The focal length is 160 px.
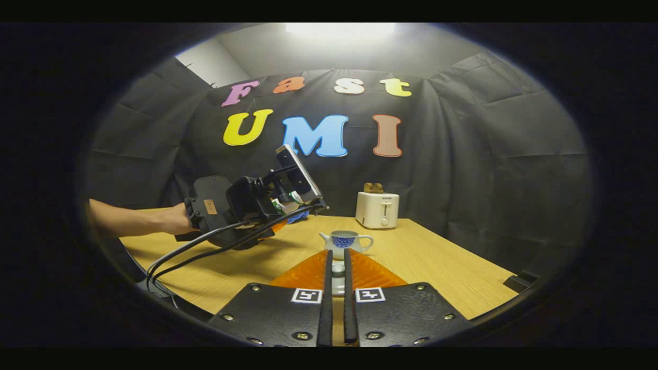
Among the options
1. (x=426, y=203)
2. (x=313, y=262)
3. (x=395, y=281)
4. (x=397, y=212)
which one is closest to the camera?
(x=395, y=281)

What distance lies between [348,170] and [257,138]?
0.570 meters

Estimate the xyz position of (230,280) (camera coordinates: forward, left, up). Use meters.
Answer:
(0.175, 0.164, -0.174)

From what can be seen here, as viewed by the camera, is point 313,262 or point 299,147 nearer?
point 313,262

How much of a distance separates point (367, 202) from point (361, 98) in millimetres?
696

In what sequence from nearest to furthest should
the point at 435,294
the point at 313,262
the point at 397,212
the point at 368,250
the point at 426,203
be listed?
the point at 435,294
the point at 313,262
the point at 368,250
the point at 397,212
the point at 426,203

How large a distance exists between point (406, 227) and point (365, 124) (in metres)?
0.613

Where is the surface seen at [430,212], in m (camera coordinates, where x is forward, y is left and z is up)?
(0.713, -0.540, -0.155)

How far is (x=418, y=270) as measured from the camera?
24.4 centimetres

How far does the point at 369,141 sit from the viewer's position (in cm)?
78.2

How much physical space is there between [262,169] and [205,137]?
1.803 ft

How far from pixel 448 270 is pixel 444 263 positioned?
1.67 inches

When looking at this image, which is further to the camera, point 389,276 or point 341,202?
point 341,202

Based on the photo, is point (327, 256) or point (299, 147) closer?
point (327, 256)

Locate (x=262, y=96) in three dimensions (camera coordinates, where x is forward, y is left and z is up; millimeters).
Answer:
(854, 450, 713)

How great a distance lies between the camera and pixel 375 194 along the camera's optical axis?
568 mm

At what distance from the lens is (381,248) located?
38.5cm

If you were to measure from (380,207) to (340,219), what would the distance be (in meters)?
0.225

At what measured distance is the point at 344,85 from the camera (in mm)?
810

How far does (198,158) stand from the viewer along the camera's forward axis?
29.50 inches

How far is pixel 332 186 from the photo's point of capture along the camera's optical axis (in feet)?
2.579

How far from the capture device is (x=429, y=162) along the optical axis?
0.734m

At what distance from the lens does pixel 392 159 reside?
0.770 metres
